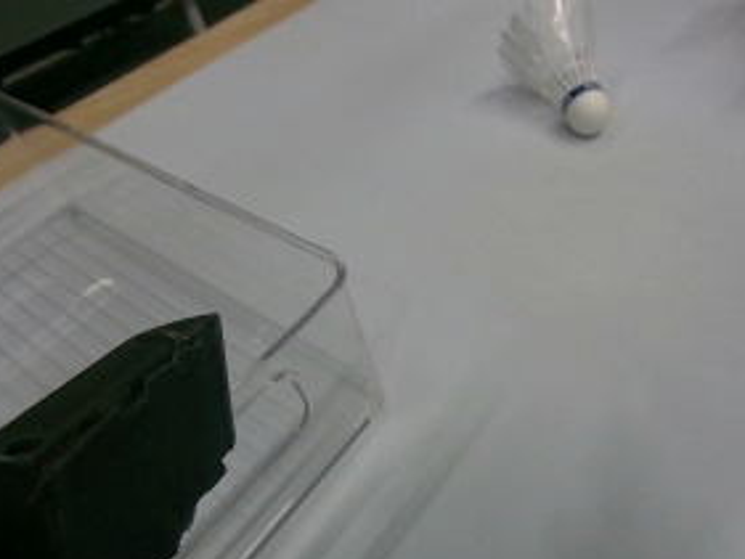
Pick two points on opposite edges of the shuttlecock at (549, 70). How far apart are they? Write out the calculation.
Physical span ≈ 4.7 cm
Endpoints: (515, 78), (593, 62)
Span in pixels = √((593 − 515)² + (78 − 62)²) = 80 px
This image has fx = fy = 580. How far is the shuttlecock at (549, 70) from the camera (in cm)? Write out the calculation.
Depth = focal length × physical span ÷ span in pixels = 580 × 4.7 ÷ 80 = 34.1 cm
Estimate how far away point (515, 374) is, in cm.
24.2
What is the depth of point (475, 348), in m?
0.25
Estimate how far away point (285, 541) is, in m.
0.20
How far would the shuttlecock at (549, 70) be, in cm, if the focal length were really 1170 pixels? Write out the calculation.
Depth = focal length × physical span ÷ span in pixels = 1170 × 4.7 ÷ 80 = 68.7 cm
